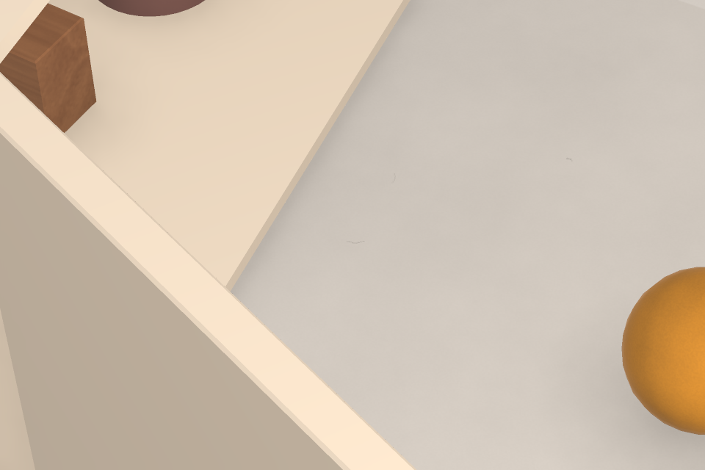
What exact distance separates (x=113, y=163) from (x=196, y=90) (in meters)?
0.056

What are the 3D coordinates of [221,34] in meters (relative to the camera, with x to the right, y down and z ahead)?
(-0.060, -0.092, 1.001)

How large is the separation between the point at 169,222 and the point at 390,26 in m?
0.158

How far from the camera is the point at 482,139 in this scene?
3.149ft

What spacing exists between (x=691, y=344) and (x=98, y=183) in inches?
11.17

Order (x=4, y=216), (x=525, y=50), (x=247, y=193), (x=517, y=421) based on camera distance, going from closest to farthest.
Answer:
(x=4, y=216) < (x=517, y=421) < (x=247, y=193) < (x=525, y=50)

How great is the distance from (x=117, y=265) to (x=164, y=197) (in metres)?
0.332

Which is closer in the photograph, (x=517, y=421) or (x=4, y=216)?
(x=4, y=216)

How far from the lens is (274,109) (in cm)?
96.6

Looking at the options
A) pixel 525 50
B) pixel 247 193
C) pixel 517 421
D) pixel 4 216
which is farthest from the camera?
pixel 525 50

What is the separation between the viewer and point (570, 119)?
0.967m

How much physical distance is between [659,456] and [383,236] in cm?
15.8

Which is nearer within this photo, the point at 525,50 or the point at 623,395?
the point at 623,395

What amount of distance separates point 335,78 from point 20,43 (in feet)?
0.474

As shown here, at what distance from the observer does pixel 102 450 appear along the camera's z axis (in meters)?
0.697

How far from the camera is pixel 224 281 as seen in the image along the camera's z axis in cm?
89.7

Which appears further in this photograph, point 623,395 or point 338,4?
point 338,4

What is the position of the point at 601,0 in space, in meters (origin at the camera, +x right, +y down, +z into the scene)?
(0.117, -0.110, 1.021)

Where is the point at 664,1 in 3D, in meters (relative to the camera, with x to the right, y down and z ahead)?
(0.146, -0.109, 1.020)

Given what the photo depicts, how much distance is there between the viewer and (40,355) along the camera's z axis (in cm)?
70.2

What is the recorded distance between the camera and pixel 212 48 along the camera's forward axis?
0.994m

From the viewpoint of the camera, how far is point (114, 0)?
39.75 inches

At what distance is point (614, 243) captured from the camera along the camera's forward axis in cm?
91.5
